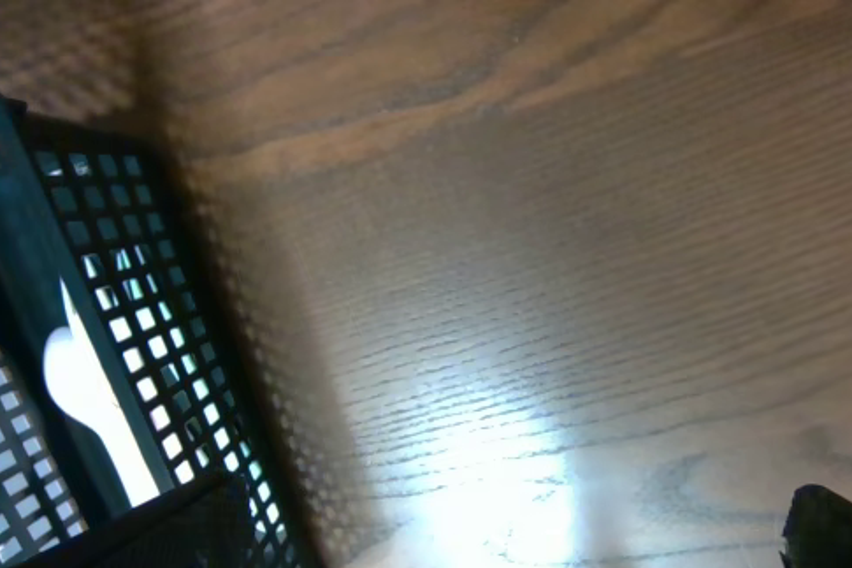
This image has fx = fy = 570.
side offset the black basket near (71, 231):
0.151 metres left.
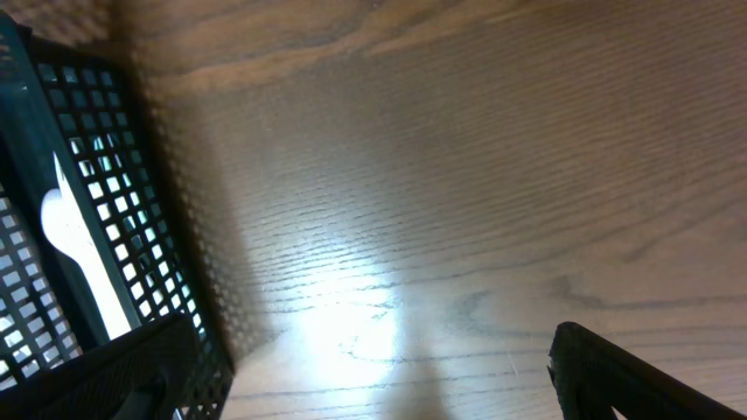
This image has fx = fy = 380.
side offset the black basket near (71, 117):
0.152 metres left.
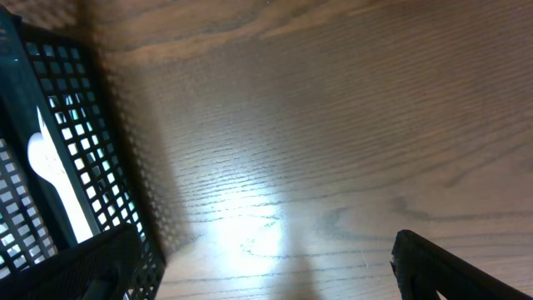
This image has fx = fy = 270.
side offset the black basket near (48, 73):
0.154 metres left.
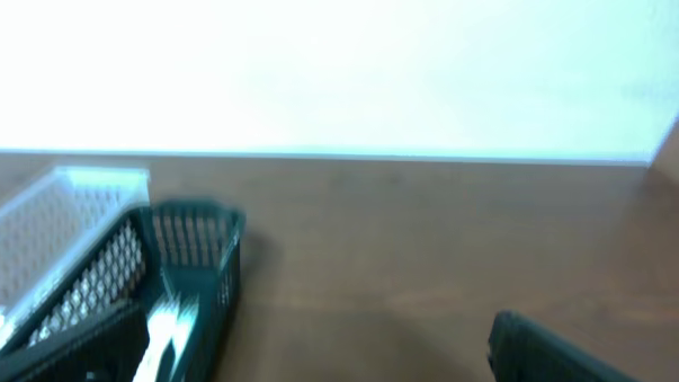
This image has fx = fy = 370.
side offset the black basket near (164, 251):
0.167 metres left.
